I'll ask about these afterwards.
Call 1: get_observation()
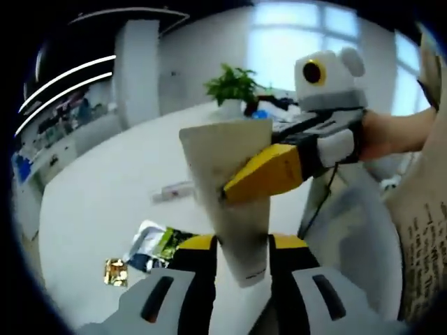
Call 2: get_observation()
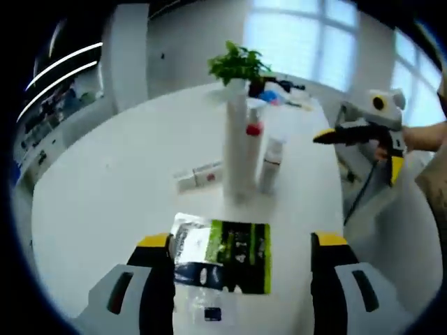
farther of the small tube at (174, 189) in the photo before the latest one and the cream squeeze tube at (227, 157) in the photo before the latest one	The small tube
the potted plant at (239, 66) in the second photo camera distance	69 cm
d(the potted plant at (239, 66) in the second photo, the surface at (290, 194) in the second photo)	77 cm
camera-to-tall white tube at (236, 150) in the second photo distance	19 cm
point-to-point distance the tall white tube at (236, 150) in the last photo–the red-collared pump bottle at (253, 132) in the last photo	5 cm
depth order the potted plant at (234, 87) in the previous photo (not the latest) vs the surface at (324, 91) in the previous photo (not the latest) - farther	The potted plant at (234, 87) in the previous photo (not the latest)
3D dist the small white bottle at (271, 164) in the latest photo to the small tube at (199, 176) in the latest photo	14 cm
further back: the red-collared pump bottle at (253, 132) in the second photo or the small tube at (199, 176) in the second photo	The small tube
